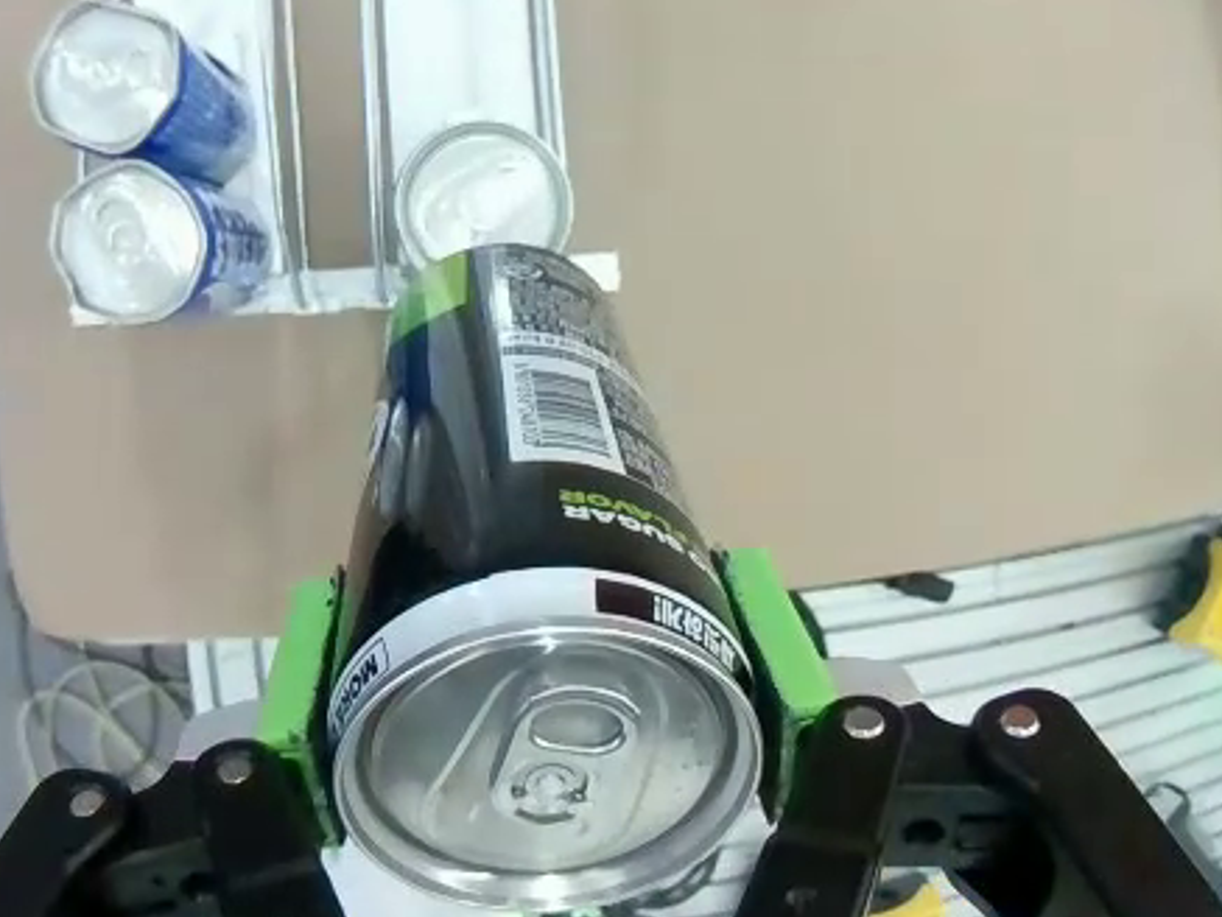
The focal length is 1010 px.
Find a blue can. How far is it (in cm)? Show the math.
Position in the image: (152, 244)
Opposite edges: (160, 169), (160, 320)
Span in pixels = 320 - 169 = 151 px
Actual span ~ 4.8 cm
Depth = focal length * actual span / span in pixels = 1010 * 4.8 / 151 = 32.1 cm
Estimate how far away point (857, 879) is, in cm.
7.9
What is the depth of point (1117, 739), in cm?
63.5
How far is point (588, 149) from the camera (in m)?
0.45
